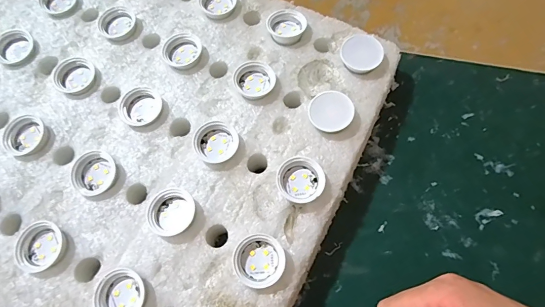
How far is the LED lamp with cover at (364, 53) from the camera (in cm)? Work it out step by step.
Opposite edges: (339, 53), (384, 53)
Real size ≈ 3.7 cm
Size in the image = 384 − 339 = 45 px
Focal length ≈ 370 px
Depth = focal length × real size ÷ size in the image = 370 × 3.7 ÷ 45 = 30.4 cm
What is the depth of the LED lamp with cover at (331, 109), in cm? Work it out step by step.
Opposite edges: (307, 111), (355, 111)
Real size ≈ 3.7 cm
Size in the image = 355 − 307 = 48 px
Depth = focal length × real size ÷ size in the image = 370 × 3.7 ÷ 48 = 28.5 cm
